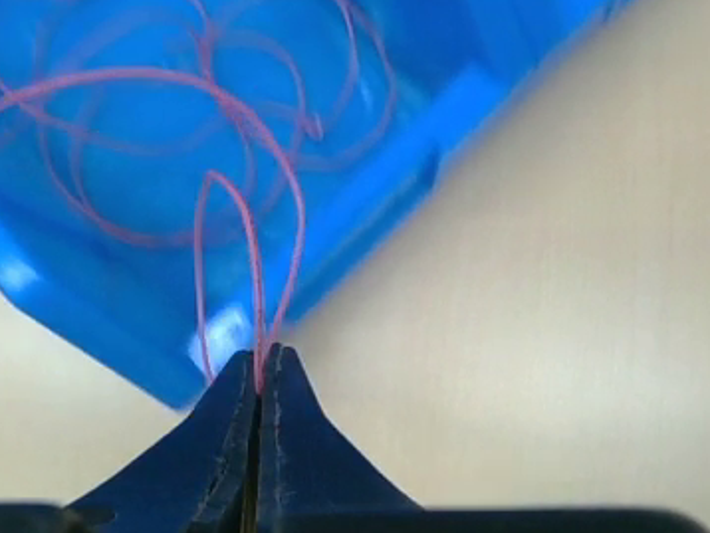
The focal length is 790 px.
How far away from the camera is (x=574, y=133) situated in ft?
0.966

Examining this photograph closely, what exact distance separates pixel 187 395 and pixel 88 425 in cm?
7.8

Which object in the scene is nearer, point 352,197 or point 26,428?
point 352,197

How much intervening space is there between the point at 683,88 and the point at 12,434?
281mm

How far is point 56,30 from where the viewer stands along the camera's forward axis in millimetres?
312

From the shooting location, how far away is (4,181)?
0.772 ft

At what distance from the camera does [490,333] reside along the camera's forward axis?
28.4cm

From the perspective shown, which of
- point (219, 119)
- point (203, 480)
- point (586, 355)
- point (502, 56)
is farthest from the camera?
point (219, 119)

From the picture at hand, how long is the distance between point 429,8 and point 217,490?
18.5 centimetres

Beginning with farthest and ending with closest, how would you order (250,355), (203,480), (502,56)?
(502,56) > (250,355) > (203,480)

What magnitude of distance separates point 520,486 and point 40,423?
17.6 centimetres

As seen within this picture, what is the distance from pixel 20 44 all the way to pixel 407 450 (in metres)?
0.223

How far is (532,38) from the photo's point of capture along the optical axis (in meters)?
0.235

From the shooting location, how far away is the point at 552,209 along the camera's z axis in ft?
0.952

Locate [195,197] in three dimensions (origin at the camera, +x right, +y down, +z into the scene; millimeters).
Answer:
(-61, -26, 296)

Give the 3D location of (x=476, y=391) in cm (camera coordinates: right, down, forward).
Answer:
(4.2, 4.4, 28.0)

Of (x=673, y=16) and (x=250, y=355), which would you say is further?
(x=673, y=16)

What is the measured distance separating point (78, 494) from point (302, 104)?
0.169 m

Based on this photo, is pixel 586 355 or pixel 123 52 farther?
pixel 123 52

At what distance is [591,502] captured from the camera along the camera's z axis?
0.271 m

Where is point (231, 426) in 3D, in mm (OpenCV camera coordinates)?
(-16, 21, 101)

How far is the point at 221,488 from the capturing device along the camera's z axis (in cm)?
8.2

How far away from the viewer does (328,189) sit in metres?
0.293
